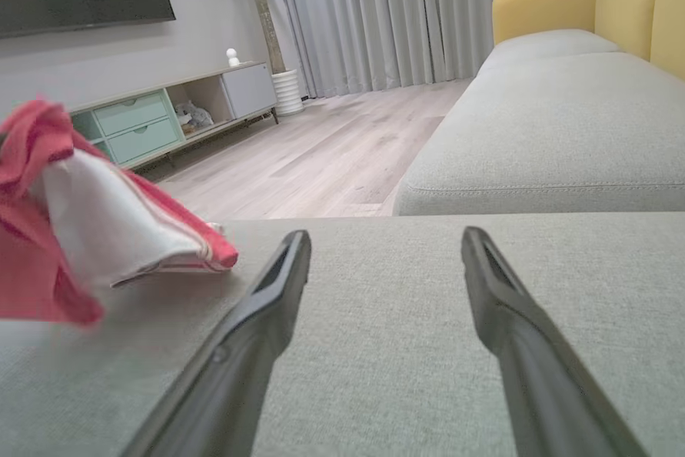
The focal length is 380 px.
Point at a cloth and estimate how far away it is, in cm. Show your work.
Position in the image: (81, 228)
Edge pixels: (17, 318), (133, 174)
Size in the image = √((133 − 17)² + (318 − 174)²) = 185 px
True size ≈ 12.0 cm
Distance from the camera = focal length × true size / size in the image = 380 × 12.0 / 185 = 24.6 cm
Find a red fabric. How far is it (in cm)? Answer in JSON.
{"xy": [27, 290], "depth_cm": 24.1}
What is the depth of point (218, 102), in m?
2.631
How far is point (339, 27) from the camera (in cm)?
361.0
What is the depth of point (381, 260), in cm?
32.9
